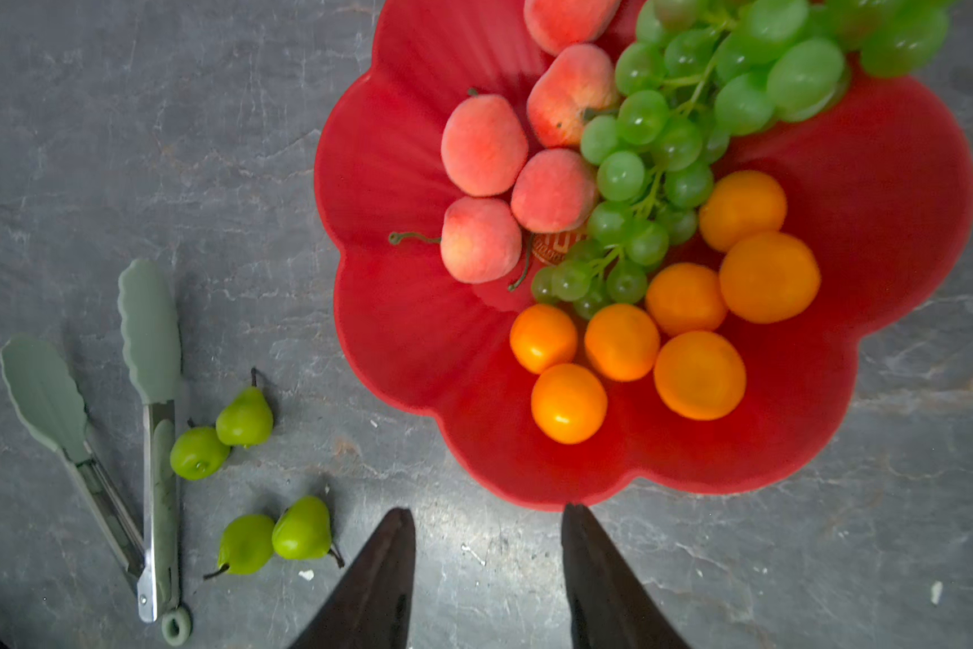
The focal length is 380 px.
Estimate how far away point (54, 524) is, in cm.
31.5
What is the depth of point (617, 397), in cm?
17.4
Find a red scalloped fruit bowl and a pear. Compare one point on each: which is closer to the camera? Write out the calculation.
Red scalloped fruit bowl: pixel (875, 171), depth ≈ 14.0 cm
Pear: pixel (244, 422), depth ≈ 23.5 cm
Depths: 14.0 < 23.5
Closer: red scalloped fruit bowl
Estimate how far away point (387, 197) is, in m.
0.205
